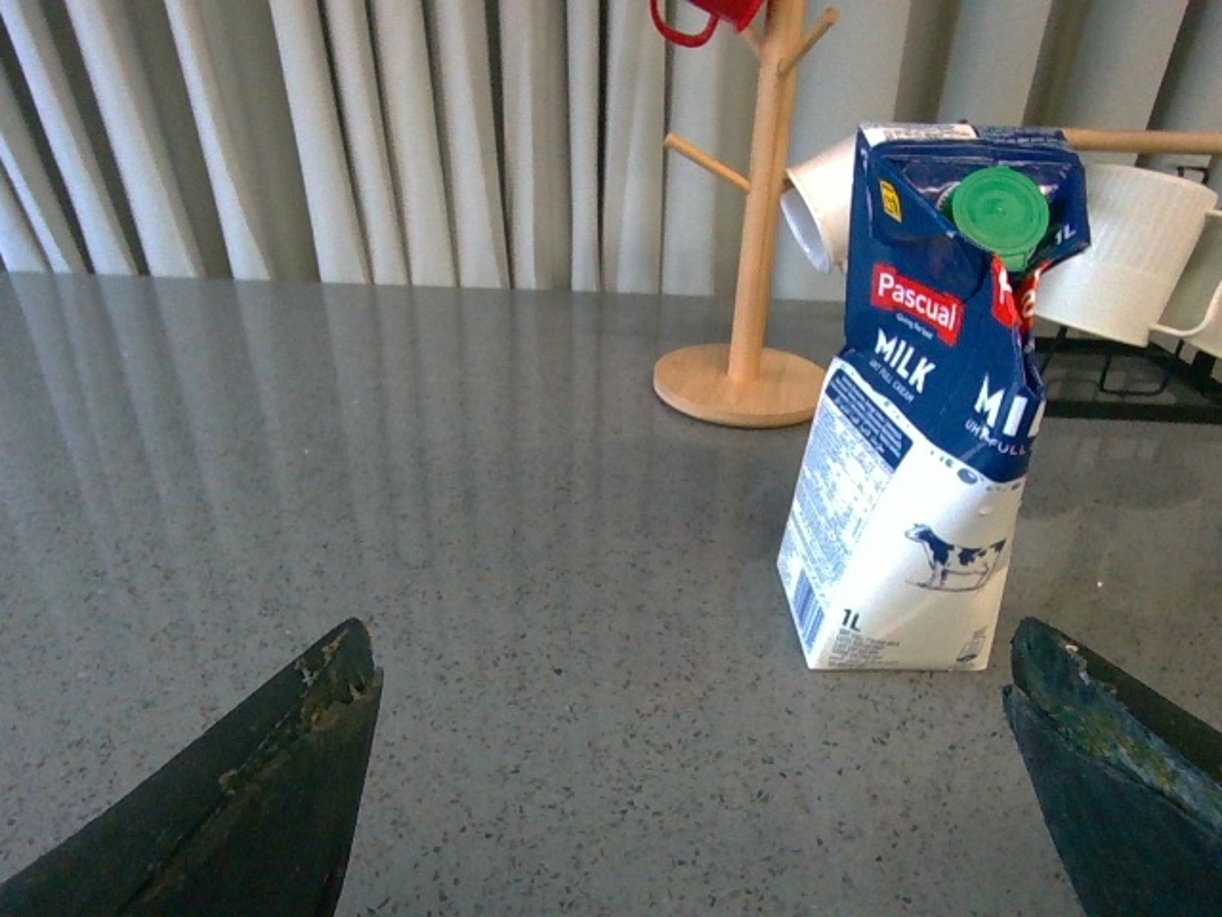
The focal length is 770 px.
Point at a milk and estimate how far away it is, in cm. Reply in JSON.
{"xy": [936, 402], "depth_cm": 24.5}
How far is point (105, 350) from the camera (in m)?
0.563
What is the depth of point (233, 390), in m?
0.511
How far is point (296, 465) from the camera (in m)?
0.427
